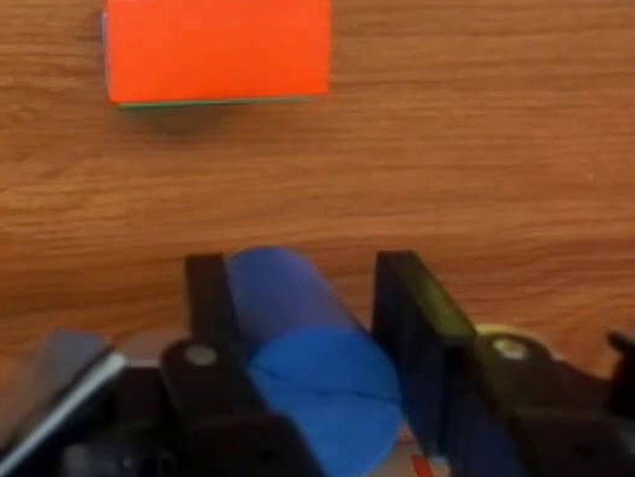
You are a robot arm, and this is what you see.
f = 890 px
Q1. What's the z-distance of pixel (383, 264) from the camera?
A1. I'd say 17.6 centimetres.

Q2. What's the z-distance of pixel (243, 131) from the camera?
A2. I'd say 33.0 centimetres.

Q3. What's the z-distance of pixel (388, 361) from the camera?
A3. I'd say 15.7 centimetres.

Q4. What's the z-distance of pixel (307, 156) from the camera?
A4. I'd say 33.7 centimetres.

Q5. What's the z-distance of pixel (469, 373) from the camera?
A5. I'd say 13.1 centimetres.

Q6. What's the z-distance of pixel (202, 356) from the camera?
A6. I'd say 12.5 centimetres.

